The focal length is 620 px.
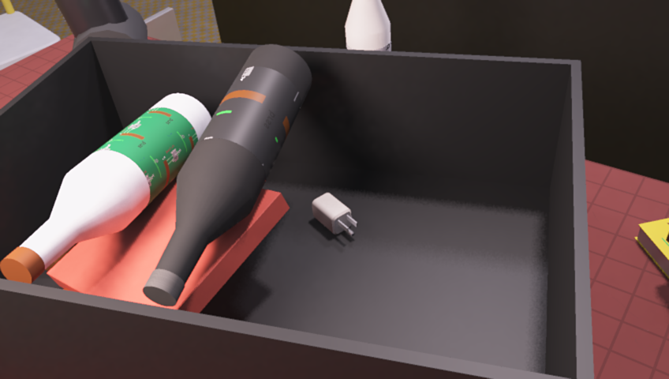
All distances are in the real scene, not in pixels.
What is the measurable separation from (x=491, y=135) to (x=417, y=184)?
111mm

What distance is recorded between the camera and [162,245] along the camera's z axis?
2.031ft

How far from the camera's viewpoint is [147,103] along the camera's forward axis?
0.836m

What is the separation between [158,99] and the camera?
827mm

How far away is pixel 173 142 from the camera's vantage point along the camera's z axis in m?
0.677

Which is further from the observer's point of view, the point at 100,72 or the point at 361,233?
the point at 100,72

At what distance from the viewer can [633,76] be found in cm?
102.6

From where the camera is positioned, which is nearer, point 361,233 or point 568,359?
point 568,359

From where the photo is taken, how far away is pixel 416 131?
0.747 meters

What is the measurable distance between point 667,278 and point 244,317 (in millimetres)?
433

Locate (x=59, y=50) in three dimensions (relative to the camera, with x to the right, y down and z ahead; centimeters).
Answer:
(-52.3, -26.4, 117.7)

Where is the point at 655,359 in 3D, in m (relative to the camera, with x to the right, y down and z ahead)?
(0.290, 0.154, 0.560)

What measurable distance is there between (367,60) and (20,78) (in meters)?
0.720

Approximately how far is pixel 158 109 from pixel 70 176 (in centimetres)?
14.8

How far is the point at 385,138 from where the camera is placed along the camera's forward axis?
0.766m

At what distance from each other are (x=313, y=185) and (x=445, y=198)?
0.548 ft

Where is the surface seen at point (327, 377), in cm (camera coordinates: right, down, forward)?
(-0.5, 12.7, 41.8)

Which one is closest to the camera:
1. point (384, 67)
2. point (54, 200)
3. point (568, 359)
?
point (568, 359)

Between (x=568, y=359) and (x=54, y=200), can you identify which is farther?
(x=54, y=200)

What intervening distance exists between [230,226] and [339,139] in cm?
26.1

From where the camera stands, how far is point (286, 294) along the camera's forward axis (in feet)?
2.147

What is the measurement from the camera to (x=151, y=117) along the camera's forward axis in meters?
0.689

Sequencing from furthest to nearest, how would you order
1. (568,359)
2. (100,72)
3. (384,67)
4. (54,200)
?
1. (100,72)
2. (54,200)
3. (384,67)
4. (568,359)
